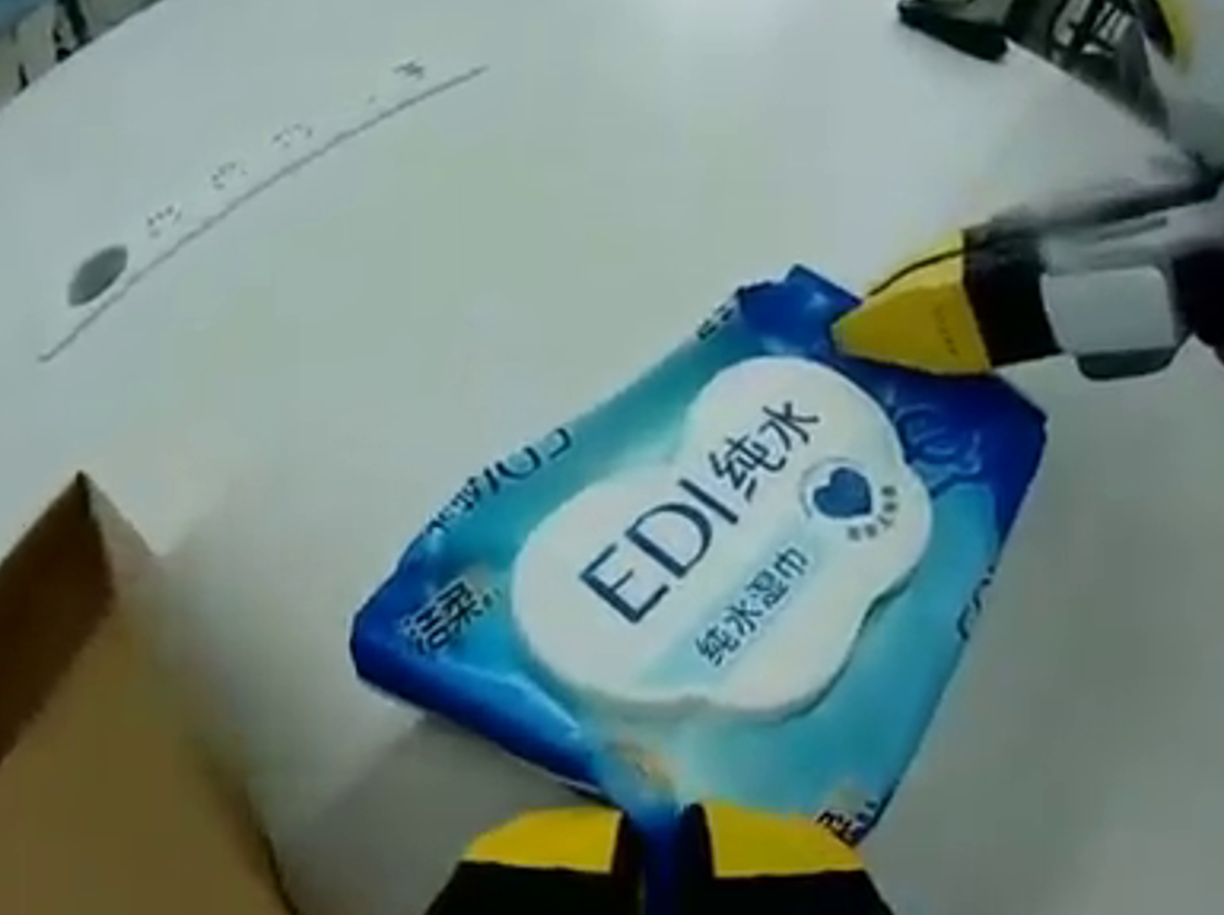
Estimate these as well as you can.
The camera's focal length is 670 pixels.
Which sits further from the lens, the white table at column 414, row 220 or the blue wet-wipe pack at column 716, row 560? The more distant is the white table.
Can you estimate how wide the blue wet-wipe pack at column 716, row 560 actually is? Best guess: 0.116 m.
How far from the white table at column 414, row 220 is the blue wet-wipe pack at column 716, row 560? ~0.207 m
